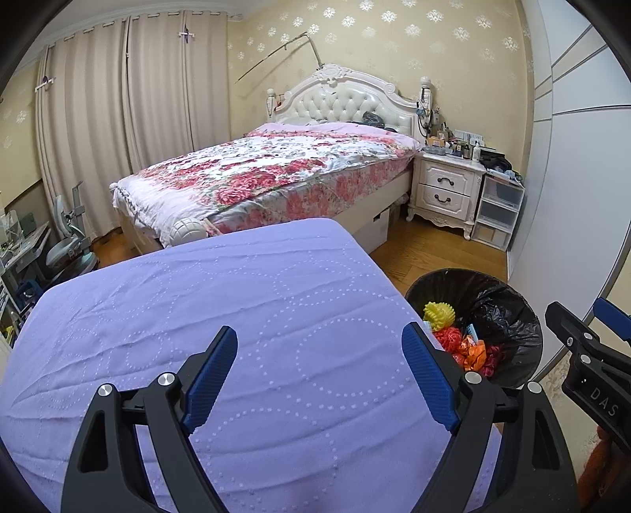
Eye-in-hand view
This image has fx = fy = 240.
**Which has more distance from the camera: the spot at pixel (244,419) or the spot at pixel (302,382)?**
I think the spot at pixel (302,382).

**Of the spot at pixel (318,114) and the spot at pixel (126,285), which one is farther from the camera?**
The spot at pixel (318,114) is further away.

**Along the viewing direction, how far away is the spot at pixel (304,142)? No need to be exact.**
141 centimetres from the camera.

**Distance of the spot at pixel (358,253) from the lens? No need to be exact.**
It's 35 centimetres away.

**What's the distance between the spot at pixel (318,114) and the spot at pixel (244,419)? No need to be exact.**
I get 257 centimetres.

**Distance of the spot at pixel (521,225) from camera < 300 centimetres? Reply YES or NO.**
YES

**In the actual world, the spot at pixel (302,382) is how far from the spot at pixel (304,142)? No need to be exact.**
Roughly 150 centimetres in a straight line.

